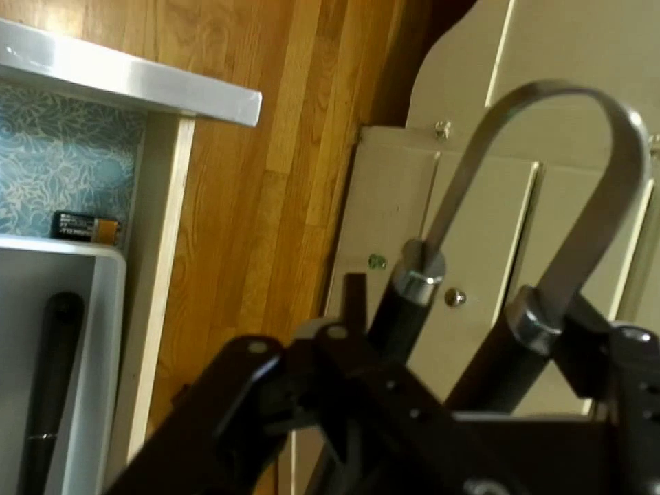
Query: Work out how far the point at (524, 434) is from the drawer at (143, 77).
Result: ~25.8 cm
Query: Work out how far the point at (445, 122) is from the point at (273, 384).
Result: ~97.4 cm
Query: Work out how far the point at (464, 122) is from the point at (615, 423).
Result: ~95.2 cm
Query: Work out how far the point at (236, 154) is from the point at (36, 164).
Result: ~64.8 cm
